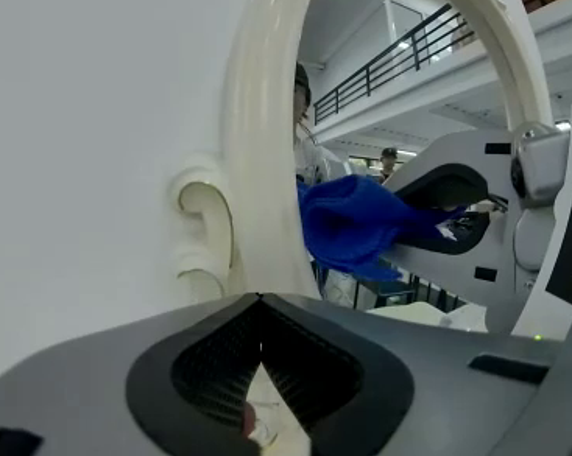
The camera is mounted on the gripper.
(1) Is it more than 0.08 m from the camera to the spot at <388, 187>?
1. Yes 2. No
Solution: 1. Yes
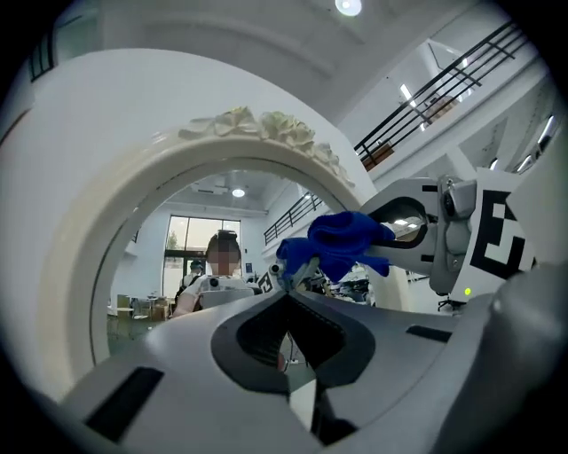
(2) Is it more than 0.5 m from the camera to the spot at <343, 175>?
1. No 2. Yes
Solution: 1. No
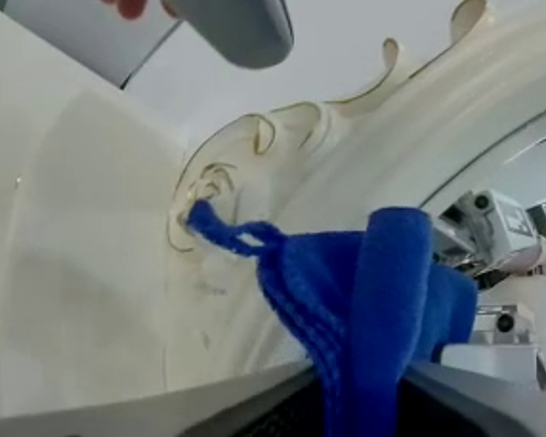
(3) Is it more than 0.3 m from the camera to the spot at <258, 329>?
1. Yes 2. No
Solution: 2. No
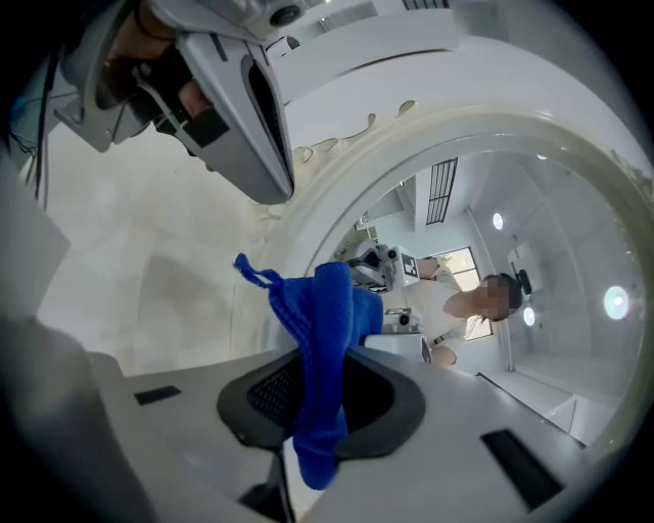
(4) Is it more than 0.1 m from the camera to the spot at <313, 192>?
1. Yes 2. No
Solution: 1. Yes
